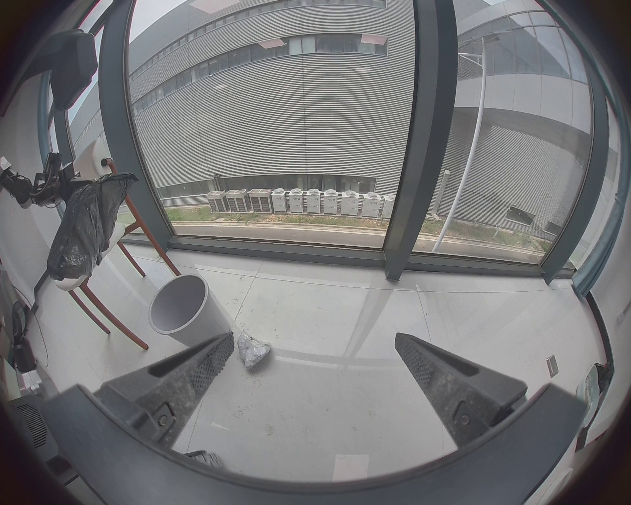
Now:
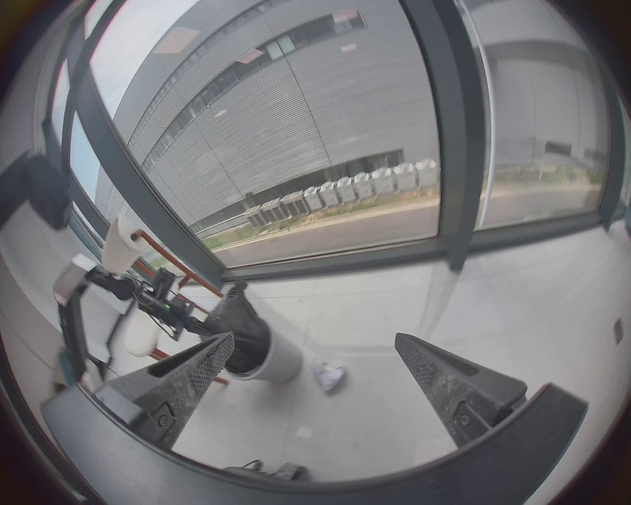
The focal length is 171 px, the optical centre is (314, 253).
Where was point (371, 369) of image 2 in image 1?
[297, 354]
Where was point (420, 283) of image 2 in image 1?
[357, 286]
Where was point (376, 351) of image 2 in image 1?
[305, 337]
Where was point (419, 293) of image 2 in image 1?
[354, 294]
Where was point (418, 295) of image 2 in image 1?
[353, 295]
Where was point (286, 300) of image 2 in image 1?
[227, 276]
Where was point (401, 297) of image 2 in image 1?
[337, 294]
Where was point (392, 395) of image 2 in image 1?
[315, 383]
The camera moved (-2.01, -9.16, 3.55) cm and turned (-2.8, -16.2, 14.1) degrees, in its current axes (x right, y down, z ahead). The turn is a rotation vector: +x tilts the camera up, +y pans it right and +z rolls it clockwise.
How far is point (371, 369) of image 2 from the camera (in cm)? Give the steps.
Same point in image 1: (297, 354)
Lens distortion: too large to triangulate
Estimated depth ~ 51.1 cm
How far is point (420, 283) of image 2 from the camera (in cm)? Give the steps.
Same point in image 1: (357, 286)
Lens distortion: too large to triangulate
Estimated depth ~ 65.0 cm
